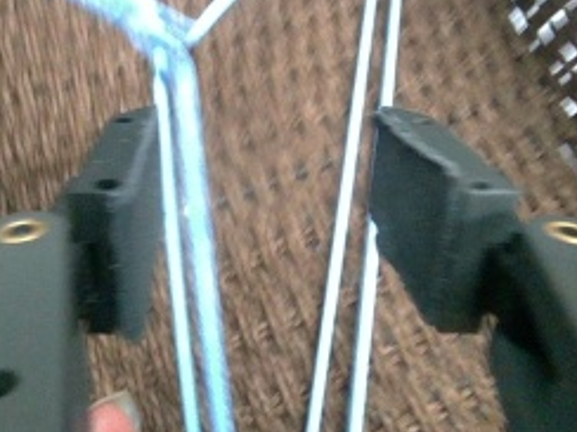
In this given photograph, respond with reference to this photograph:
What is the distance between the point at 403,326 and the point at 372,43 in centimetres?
12.6

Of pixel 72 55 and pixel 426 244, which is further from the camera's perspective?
pixel 72 55

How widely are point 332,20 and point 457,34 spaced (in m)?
0.059

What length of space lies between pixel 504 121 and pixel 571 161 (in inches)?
1.27

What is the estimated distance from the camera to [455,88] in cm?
23.7

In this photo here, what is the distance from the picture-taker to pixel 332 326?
0.643ft

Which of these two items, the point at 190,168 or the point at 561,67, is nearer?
the point at 190,168

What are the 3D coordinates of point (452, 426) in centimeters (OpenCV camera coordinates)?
(5.8, 7.5, 19.2)

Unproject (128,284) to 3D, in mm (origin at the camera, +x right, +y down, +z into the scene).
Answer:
(-26, 11, 83)

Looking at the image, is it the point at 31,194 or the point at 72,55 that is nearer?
the point at 31,194

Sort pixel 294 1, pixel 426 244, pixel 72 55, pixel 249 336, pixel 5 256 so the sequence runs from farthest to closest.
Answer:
pixel 294 1 → pixel 72 55 → pixel 249 336 → pixel 426 244 → pixel 5 256

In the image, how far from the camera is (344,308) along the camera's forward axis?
0.199 meters

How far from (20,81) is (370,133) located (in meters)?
0.152

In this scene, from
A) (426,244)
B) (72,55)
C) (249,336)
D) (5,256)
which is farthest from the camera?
(72,55)

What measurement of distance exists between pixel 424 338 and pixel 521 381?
0.421 ft

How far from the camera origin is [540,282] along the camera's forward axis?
7.3 cm

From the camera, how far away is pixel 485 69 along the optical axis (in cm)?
24.2

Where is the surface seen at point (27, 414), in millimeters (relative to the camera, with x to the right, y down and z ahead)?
(-25, 19, 48)

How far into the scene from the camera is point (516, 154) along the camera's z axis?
23.1cm

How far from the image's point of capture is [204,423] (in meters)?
0.179

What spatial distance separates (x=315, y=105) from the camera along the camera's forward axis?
0.736 ft

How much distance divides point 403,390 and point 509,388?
0.122 m

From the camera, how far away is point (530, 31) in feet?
0.795
